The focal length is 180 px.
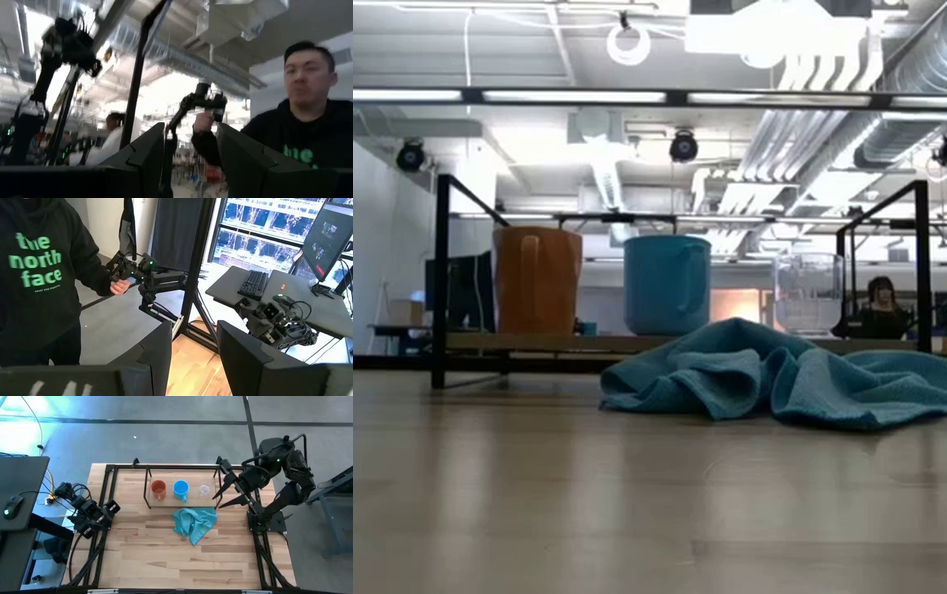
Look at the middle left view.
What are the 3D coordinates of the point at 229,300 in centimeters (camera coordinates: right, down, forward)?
(33.6, 2.4, 113.0)

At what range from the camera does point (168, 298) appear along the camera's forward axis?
9.169ft

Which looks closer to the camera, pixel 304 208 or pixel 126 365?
pixel 126 365

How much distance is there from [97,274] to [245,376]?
77.0 cm

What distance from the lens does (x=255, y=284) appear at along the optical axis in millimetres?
1318

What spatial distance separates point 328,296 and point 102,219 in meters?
3.226

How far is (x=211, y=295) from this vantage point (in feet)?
3.810

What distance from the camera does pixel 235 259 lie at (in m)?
3.494

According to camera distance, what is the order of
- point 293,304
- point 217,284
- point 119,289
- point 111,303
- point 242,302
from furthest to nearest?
1. point 111,303
2. point 217,284
3. point 293,304
4. point 119,289
5. point 242,302

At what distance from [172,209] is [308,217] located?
6.802ft

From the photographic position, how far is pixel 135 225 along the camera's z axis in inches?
110.32

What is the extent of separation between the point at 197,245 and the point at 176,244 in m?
2.551

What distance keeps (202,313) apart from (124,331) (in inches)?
57.79

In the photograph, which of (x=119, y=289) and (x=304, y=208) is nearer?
(x=119, y=289)

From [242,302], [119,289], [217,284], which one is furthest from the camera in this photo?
[217,284]

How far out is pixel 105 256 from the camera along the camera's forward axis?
133.44 inches

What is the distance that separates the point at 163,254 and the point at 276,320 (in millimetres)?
2922

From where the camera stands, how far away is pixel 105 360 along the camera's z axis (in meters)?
1.694

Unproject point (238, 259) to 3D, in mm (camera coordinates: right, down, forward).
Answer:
(1213, -740, 3455)

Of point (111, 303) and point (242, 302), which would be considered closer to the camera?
point (242, 302)

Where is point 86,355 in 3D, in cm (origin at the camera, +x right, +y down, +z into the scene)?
(-85.2, 55.5, 170.6)

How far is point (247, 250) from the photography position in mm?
3314

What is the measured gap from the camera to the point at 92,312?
2246mm
